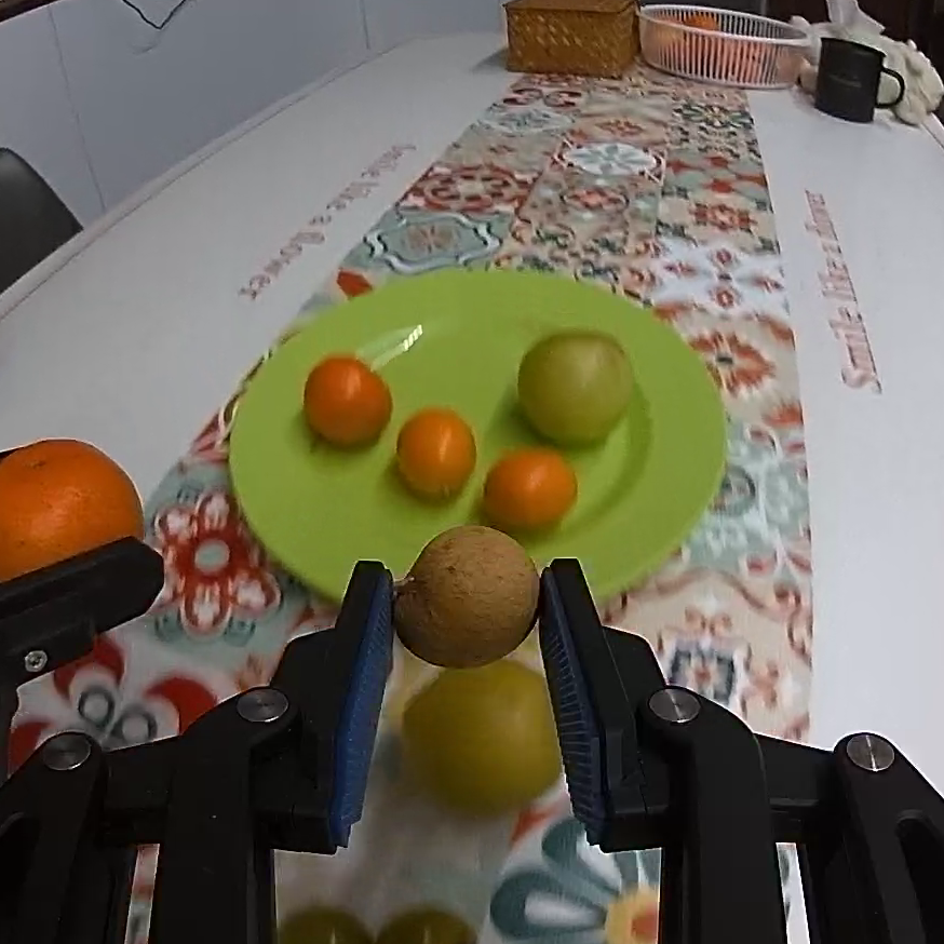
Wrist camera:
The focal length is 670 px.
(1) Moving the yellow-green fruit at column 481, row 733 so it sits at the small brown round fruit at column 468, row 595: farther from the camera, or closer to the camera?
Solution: closer
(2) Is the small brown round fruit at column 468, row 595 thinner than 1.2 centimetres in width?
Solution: no
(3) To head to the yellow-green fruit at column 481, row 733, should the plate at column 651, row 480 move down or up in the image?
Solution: down
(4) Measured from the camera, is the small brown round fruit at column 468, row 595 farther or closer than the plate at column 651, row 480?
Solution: closer
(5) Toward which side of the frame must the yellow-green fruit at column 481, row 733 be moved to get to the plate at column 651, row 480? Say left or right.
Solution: right
